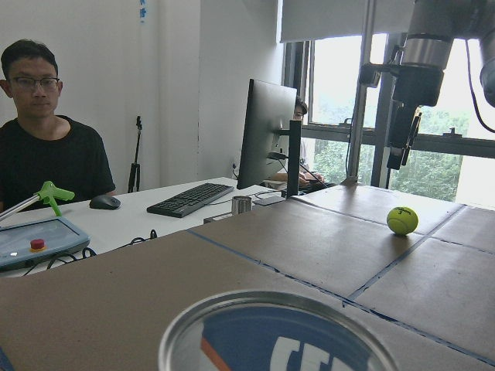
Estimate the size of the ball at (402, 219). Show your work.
Actual size ≈ 6.4 cm
Endpoints: (392, 230), (412, 210)
Size in the image = √((412 − 392)² + (230 − 210)²) = 28 px
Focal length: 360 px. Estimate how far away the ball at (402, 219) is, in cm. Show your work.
Depth = focal length × actual size / size in the image = 360 × 6.4 / 28 = 82.3 cm
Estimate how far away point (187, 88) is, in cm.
242.6
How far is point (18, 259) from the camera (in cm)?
79.2
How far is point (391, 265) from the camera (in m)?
0.68
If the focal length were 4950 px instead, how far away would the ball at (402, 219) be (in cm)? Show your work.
Depth = focal length × actual size / size in the image = 4950 × 6.4 / 28 = 1131.4 cm
